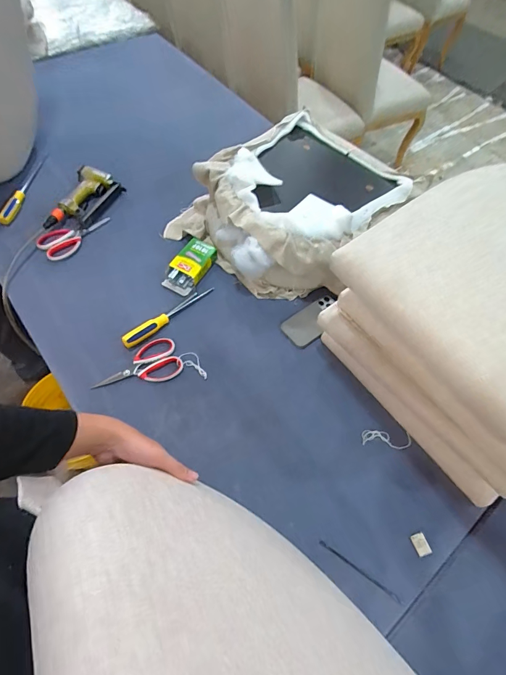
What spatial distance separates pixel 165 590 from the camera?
0.272 m

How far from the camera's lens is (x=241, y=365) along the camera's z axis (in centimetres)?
77.6

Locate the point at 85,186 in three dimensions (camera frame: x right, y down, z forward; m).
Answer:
(-0.475, -0.430, 0.993)

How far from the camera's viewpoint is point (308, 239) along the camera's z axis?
784mm

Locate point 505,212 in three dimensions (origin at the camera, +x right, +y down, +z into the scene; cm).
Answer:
(39.2, -19.4, 54.4)

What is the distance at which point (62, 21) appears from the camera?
151.9 centimetres

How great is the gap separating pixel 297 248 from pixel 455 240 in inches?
13.12

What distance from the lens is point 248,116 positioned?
1551 millimetres

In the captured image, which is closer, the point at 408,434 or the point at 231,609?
the point at 231,609

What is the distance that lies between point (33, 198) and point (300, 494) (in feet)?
3.691

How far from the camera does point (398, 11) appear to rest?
2.051m

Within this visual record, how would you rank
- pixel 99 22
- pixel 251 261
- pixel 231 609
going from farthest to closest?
pixel 99 22
pixel 251 261
pixel 231 609

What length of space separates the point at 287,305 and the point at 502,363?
493mm

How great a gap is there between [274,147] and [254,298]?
44.6cm

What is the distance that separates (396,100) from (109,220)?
1.583 meters

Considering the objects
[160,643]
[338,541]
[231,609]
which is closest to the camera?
[160,643]

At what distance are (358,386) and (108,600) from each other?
64.0 centimetres

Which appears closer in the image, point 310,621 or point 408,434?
point 310,621

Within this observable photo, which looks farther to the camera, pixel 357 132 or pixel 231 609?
pixel 357 132

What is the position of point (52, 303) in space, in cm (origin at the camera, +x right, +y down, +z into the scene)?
(-49.3, -8.3, 86.0)

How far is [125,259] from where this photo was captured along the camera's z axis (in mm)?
930

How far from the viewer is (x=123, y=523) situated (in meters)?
0.322

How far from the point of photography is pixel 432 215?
0.562 metres
